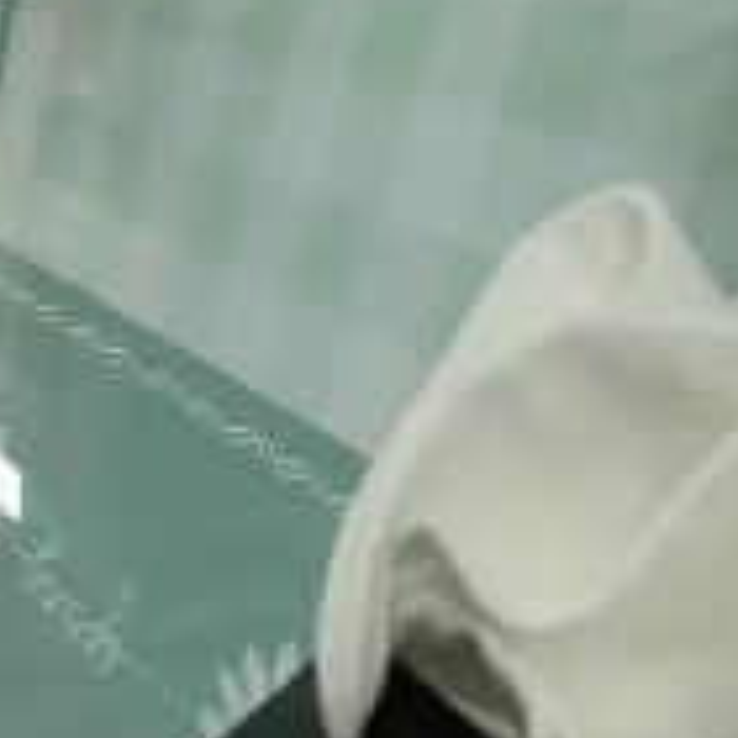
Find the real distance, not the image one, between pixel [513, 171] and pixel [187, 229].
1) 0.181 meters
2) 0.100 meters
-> 1
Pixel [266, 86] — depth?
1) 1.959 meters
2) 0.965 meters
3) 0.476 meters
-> 3
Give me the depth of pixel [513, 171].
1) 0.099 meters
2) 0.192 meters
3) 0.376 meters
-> 3
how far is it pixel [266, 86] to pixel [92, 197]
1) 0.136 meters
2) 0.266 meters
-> 1
